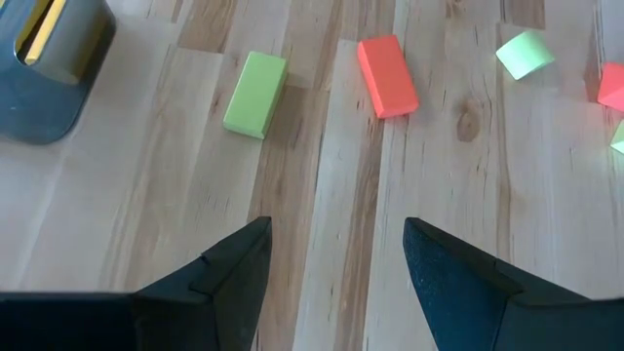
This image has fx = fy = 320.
In a left-right flipped copy of this picture, which side would the red bar at x=388, y=75 be on relative to the green bar at x=255, y=80, right or left?
A) right
B) left

B)

If paper is unrolled rightward across the image from beyond both, which of the red bar at x=388, y=75 or the green bar at x=255, y=80 vanishes under it second?
A) the red bar
B) the green bar

A)

